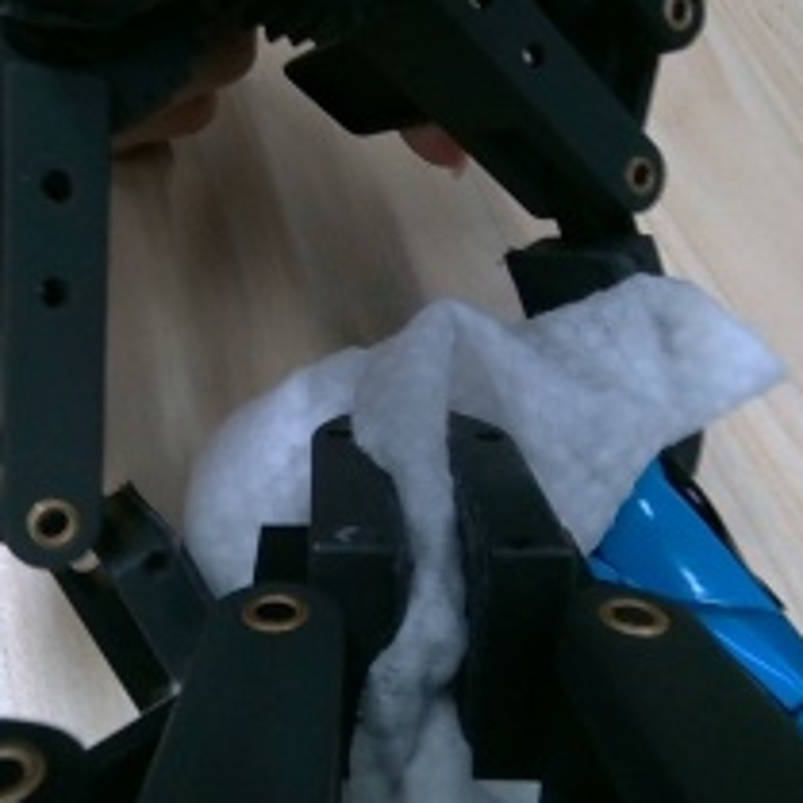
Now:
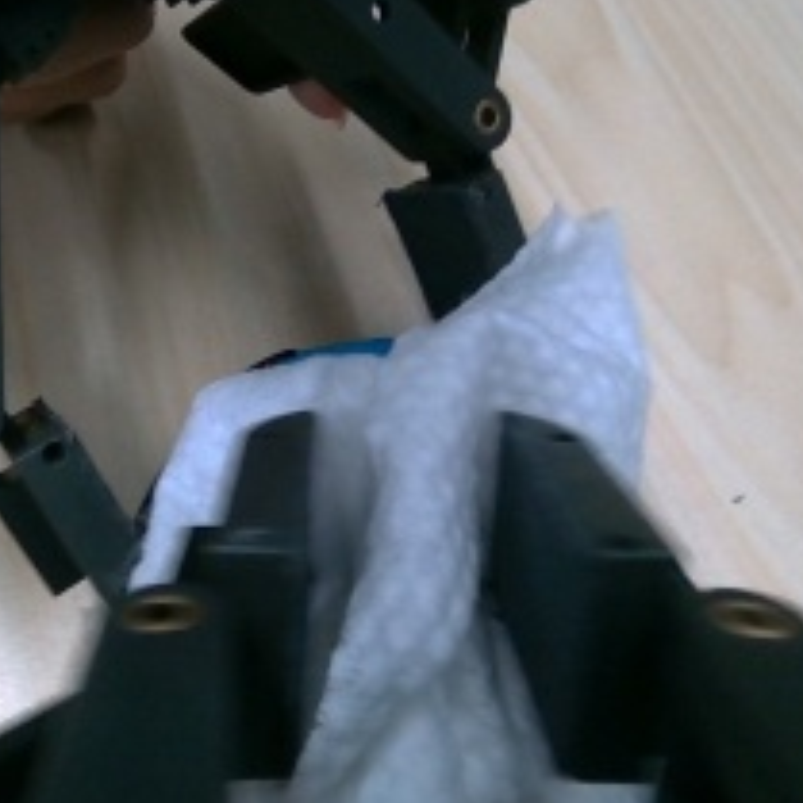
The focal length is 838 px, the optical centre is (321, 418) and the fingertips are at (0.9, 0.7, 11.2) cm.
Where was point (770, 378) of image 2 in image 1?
out of view
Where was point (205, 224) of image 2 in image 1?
[291, 272]
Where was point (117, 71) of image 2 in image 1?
[206, 108]
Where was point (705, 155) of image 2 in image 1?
out of view
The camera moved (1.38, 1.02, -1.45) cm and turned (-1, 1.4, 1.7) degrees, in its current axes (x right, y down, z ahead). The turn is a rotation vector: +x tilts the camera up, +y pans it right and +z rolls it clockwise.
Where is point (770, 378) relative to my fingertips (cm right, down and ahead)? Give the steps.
Match in image 1: out of view, so can't triangulate
Depth by eye: about 16.6 cm
Right of the camera = (x - centre x) * depth / focal length = (770 - 321) * 16.6 / 838 = 8.9 cm
Down from the camera = (y - centre y) * depth / focal length = (378 - 418) * 16.6 / 838 = -0.8 cm
From the fingertips = (right, down, depth) - fingertips = (8.9, -0.8, 16.6) - (0.9, 0.7, 11.2) = (8.0, -1.5, 5.4) cm
Between the fingers? no
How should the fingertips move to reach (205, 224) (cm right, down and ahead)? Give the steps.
Match in image 1: (291, 272)
Lens distortion: small
With the camera's turn undone = (291, 272) rotated by (1, -1.4, -1.7) degrees = (266, 258)
Parallax in x = 266 - 205 = 61 px
Pixels from centre = 266 - 321 = -55 px
Depth = (focal length * move right - pixels from centre * move ahead) / parallax = (838 * 1.38 - (-55) * (-1.45)) / 61 = (1156.44 - 79.75) / 61 = 1076.69 / 61 = 17.7 cm
Right of the camera = (x - centre x) * depth / focal length = (205 - 321) * 17.7 / 838 = -2.5 cm
Down from the camera = (y - centre y) * depth / focal length = (224 - 418) * 17.7 / 838 = -4.1 cm
From the fingertips = (right, down, depth) - fingertips = (-2.5, -4.1, 17.7) - (0.9, 0.7, 11.2) = (-3.4, -4.8, 6.5) cm
Between the fingers? no
